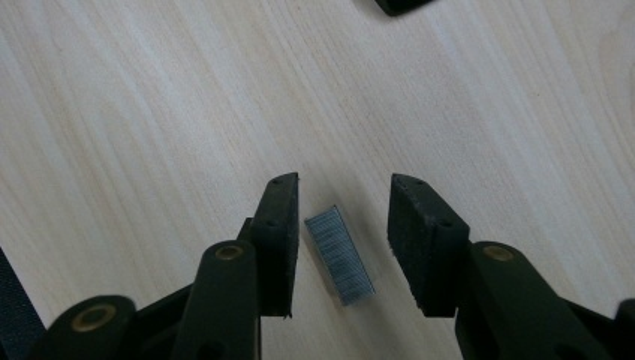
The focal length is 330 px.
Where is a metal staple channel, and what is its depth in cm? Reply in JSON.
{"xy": [325, 225], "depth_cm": 11.4}
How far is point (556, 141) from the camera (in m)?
0.122
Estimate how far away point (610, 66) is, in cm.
12.2
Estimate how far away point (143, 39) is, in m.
0.126
